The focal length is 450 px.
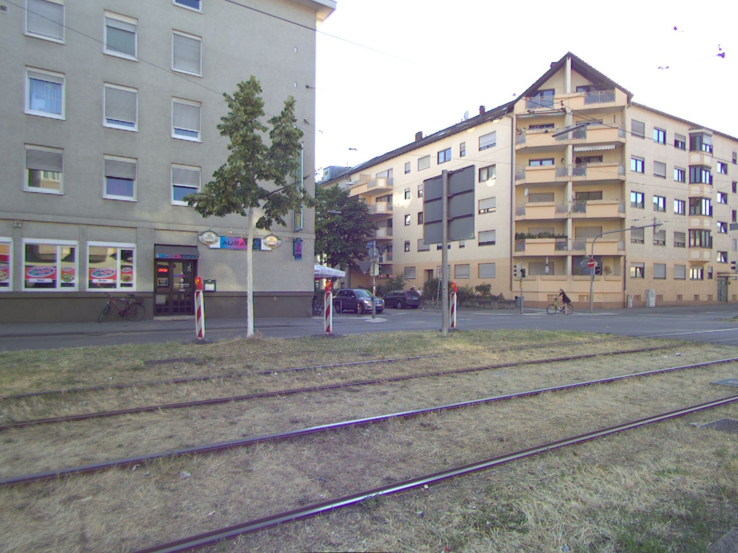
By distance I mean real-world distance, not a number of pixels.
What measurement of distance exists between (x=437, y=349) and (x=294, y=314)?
12.9 meters

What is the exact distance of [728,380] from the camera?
6.73 meters

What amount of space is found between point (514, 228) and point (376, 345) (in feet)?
104

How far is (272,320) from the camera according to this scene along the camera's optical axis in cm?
1801

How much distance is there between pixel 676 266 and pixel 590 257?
16.6 metres

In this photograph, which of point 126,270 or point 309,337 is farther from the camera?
point 126,270

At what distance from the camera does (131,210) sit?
17.8 metres

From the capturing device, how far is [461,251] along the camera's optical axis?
4292 cm

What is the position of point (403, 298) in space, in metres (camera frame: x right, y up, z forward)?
(2.73, -1.73, 36.15)

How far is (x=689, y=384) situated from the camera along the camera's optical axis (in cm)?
676

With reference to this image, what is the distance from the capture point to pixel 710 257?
44688 millimetres

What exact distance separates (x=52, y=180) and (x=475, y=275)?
3290 centimetres

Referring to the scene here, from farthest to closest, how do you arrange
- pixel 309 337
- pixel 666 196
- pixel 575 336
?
pixel 666 196, pixel 575 336, pixel 309 337

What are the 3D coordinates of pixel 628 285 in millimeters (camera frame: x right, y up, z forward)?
(20923, -697, 37419)

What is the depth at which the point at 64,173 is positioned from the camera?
16613 mm

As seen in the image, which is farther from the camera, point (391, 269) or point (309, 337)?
point (391, 269)

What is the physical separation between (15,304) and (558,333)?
1811 cm

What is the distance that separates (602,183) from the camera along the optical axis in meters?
37.3

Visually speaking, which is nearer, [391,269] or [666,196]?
[666,196]

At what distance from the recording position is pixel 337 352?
878cm

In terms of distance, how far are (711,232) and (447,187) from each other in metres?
44.8

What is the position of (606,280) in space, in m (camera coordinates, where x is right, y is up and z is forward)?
(18.25, -0.34, 35.66)

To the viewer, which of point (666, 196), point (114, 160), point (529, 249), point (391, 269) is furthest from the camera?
point (391, 269)
